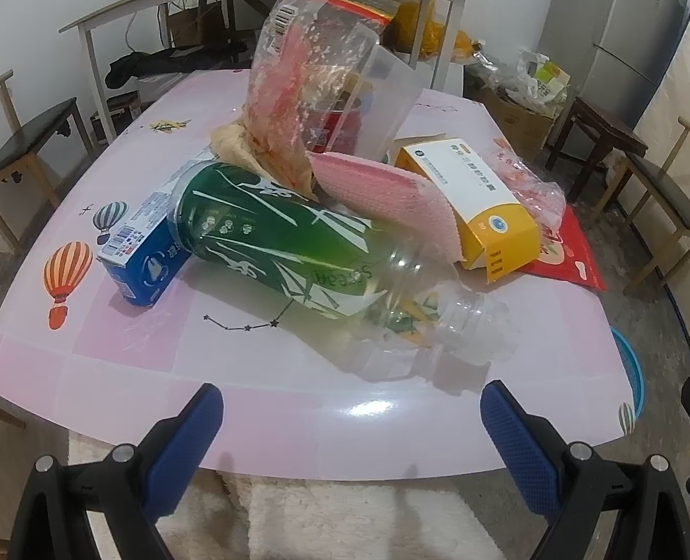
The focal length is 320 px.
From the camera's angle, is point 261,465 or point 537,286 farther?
point 537,286

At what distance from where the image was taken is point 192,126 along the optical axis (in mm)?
417

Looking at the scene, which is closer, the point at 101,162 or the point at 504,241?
the point at 504,241

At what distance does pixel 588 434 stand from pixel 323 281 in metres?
0.24

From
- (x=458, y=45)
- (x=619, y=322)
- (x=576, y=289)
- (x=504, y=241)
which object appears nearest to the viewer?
(x=504, y=241)

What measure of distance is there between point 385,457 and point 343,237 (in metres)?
0.13

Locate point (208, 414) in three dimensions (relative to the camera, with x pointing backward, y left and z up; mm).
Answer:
(-94, 46, -44)

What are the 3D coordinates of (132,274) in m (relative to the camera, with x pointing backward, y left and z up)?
(-0.194, 0.149, 0.006)

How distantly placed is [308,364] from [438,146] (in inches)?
9.94

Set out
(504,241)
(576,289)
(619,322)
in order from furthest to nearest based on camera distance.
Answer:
(619,322), (576,289), (504,241)

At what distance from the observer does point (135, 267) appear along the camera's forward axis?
0.20 meters

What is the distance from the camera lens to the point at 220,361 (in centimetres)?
20.1

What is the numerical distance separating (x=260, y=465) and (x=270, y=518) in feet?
0.16

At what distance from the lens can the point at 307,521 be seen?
0.17 m

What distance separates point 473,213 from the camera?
0.842 feet

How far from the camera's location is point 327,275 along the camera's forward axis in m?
0.18

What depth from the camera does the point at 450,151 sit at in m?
0.31

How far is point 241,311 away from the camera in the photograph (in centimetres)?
22.5

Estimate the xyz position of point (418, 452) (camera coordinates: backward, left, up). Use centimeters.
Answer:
(-17.7, -4.5, -10.6)

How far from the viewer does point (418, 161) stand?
0.952 ft

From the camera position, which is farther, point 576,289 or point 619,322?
point 619,322

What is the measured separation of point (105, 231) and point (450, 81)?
1758 millimetres

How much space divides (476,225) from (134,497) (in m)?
0.27
